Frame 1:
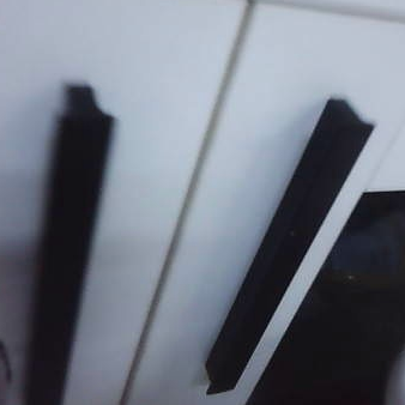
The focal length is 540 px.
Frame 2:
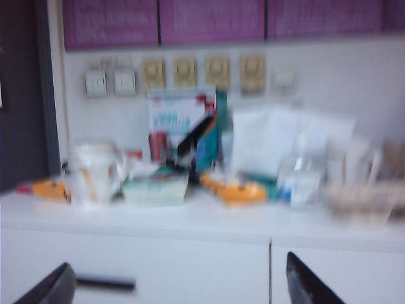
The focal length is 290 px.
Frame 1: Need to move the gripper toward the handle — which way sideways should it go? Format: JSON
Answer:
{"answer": "right"}
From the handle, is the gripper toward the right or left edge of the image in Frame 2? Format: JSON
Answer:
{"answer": "right"}
